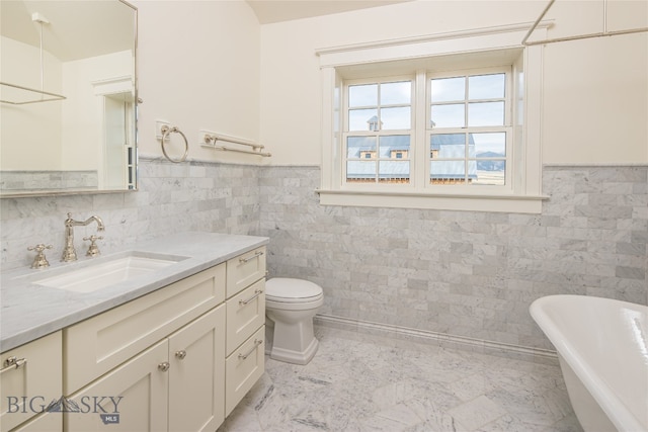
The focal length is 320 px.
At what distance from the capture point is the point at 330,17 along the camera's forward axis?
8.65 ft

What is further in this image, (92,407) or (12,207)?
(12,207)

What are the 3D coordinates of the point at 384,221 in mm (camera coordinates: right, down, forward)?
(480, 40, 2582)

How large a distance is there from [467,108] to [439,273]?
1307mm

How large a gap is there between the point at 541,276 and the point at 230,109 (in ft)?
8.35

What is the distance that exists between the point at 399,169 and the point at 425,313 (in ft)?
3.84

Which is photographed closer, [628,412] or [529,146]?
[628,412]

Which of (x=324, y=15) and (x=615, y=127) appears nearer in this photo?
(x=615, y=127)

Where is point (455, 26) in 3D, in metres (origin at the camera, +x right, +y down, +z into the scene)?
(0.95, -1.37, 2.34)

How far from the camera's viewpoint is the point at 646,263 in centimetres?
206

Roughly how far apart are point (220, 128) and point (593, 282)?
2778 millimetres

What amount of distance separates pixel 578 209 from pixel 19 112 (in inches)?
117

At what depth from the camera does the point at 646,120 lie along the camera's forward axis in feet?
6.63

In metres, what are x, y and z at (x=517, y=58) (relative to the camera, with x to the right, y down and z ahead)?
(1.40, -1.14, 2.34)

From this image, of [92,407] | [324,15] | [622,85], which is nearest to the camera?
[92,407]

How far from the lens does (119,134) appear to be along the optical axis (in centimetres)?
157

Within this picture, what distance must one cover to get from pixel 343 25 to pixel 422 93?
84cm

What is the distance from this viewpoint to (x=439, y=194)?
242cm

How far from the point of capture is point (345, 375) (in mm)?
2100

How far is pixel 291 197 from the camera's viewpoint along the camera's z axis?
9.21ft

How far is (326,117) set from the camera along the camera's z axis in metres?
2.66

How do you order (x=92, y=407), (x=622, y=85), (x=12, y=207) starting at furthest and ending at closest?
(x=622, y=85) → (x=12, y=207) → (x=92, y=407)

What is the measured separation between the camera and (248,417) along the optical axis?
1.70m
